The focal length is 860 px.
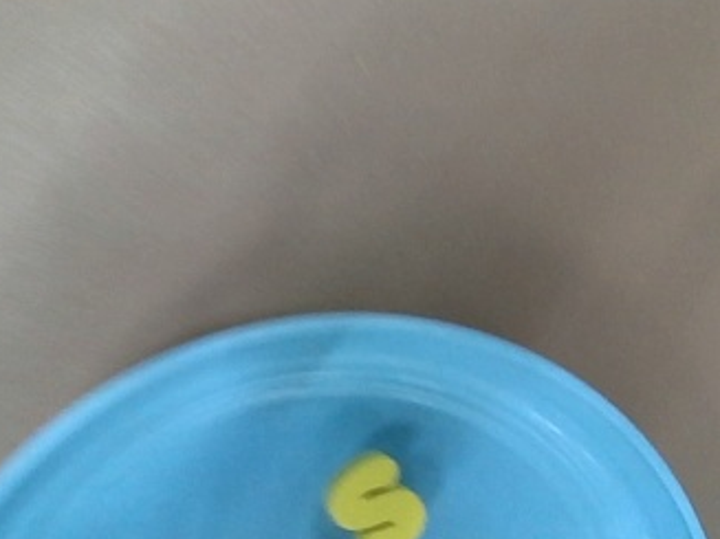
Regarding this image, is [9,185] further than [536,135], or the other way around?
[536,135]

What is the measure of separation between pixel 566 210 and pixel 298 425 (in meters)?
0.089

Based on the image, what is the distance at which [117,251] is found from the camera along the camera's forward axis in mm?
201

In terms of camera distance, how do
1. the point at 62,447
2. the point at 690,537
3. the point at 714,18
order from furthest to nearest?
1. the point at 714,18
2. the point at 690,537
3. the point at 62,447

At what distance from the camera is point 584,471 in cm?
21.1

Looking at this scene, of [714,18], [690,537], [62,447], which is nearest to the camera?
[62,447]

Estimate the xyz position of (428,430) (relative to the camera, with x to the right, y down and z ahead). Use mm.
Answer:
(17, 39, 207)

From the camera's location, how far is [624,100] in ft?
0.738

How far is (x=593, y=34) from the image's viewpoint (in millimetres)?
222

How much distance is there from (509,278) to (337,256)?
4.5 cm

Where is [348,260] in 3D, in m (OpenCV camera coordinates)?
(-0.003, -0.002, 0.212)

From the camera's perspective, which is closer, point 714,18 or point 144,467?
point 144,467

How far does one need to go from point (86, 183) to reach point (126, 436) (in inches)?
2.33

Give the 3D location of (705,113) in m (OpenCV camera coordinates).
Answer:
(0.092, -0.042, 0.230)

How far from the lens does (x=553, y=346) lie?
224mm

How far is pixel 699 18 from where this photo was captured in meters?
0.228

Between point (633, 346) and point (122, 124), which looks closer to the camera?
point (122, 124)

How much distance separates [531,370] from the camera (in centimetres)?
19.9

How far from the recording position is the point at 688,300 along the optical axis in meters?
0.231

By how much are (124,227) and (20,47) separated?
0.046 metres

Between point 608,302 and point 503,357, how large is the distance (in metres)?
0.046

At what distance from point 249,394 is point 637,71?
130 millimetres

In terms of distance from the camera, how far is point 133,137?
20.1 cm
